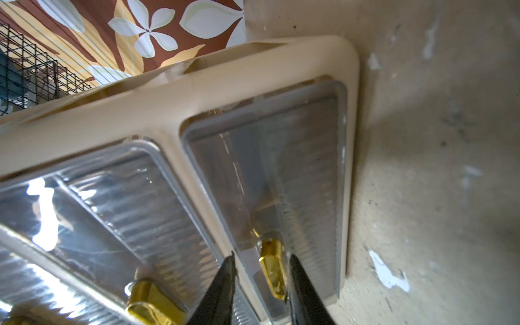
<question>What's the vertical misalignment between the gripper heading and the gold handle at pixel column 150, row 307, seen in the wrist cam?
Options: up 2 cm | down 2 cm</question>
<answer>down 2 cm</answer>
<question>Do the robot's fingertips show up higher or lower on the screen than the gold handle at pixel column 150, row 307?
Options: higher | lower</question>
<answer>higher</answer>
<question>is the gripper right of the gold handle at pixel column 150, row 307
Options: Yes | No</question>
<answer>Yes</answer>
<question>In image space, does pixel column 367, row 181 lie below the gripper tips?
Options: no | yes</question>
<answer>no</answer>
